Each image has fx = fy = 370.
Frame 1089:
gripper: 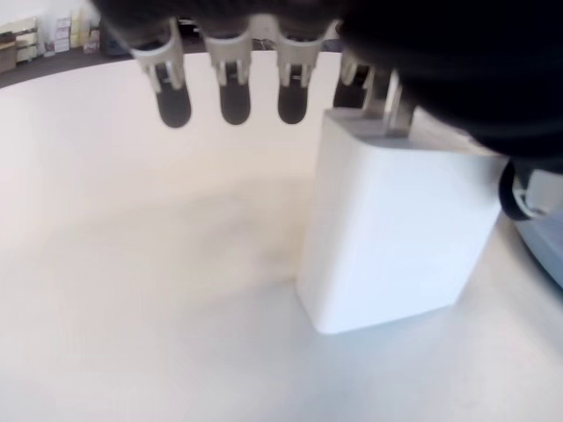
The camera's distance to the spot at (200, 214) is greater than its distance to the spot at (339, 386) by 6.4 centimetres.
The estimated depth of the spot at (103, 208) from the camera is 15.5 centimetres.
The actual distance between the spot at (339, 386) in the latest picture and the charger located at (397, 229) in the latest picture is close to 4.6 centimetres.
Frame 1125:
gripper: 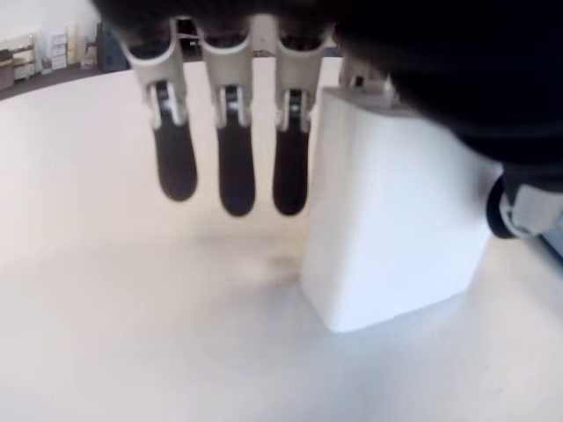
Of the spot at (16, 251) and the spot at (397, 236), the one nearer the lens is the spot at (397, 236).
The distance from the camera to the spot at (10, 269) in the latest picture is 11.1 centimetres.
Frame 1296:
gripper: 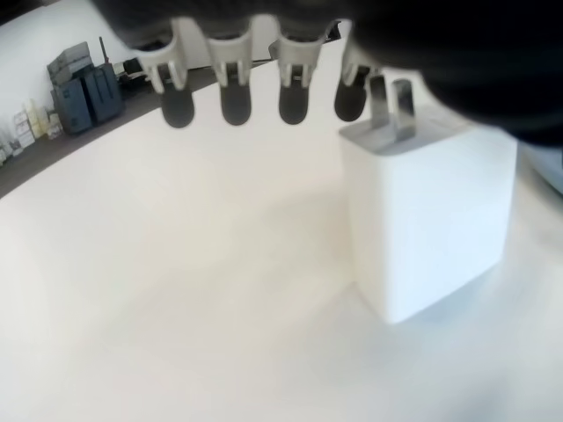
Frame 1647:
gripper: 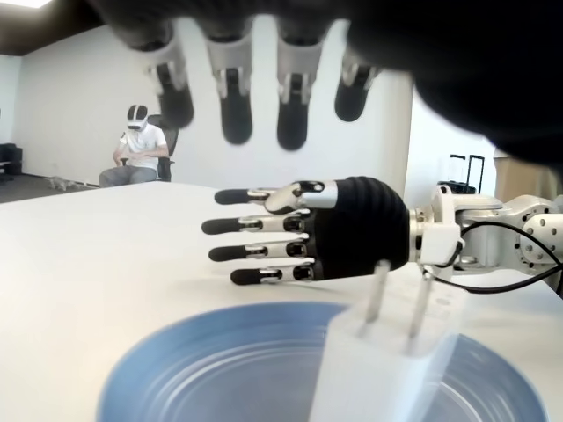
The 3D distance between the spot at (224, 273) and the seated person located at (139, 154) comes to 279.6 centimetres.
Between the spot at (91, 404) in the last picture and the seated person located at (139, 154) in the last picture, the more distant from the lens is the seated person located at (139, 154) in the last picture.
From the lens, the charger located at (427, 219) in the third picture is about 9.8 centimetres away.
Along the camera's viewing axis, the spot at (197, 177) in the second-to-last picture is 25.8 centimetres out.
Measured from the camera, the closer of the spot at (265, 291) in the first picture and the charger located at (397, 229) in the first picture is the charger located at (397, 229) in the first picture.
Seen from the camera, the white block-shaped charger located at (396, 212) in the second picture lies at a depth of 8.4 centimetres.
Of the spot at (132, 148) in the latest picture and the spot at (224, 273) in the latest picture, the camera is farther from the spot at (132, 148) in the latest picture.
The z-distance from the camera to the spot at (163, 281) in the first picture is 12.3 centimetres.
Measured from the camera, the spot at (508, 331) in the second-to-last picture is 9.7 centimetres away.
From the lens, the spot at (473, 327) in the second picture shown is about 9.9 centimetres away.
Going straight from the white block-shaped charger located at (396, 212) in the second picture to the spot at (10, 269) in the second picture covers 13.9 centimetres.
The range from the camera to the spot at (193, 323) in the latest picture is 16.8 centimetres.
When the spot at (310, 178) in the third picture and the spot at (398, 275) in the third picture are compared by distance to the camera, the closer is the spot at (398, 275) in the third picture.
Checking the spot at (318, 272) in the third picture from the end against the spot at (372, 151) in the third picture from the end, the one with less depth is the spot at (372, 151) in the third picture from the end.
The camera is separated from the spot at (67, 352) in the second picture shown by 8.5 centimetres.
